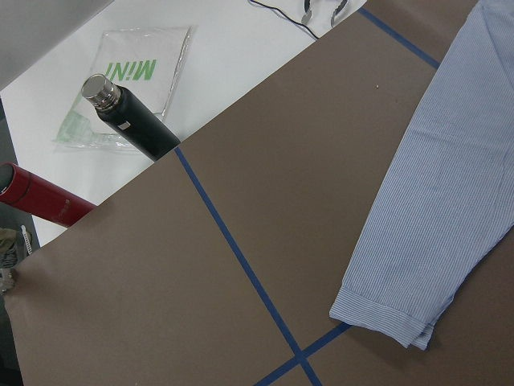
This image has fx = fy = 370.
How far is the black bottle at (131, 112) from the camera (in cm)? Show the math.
True size ≈ 6.8 cm
Opposite edges: (115, 130), (142, 102)
Size in the image = √((142 - 115)² + (130 - 102)²) = 39 px
Distance = focal length · true size / size in the image = 370 · 6.8 / 39 = 64.5 cm
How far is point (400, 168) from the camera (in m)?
0.515
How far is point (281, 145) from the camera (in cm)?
59.3
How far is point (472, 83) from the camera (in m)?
0.526
